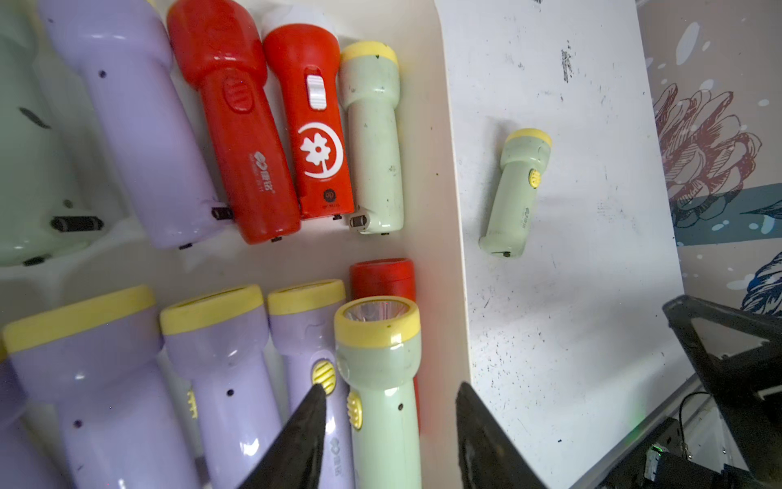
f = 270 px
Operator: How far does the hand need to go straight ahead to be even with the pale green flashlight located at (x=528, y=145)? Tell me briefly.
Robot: 21.5 centimeters in the pointing direction.
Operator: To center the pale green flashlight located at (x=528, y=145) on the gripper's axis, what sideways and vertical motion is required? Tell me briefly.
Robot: Just 13.5 centimeters to the right and 4.4 centimeters up.
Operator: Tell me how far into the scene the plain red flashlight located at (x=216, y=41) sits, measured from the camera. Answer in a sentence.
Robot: I'd say 14.1 centimeters.
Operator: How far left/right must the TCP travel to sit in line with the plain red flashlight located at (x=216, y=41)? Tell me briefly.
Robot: About 8.9 centimeters to the left, I think.
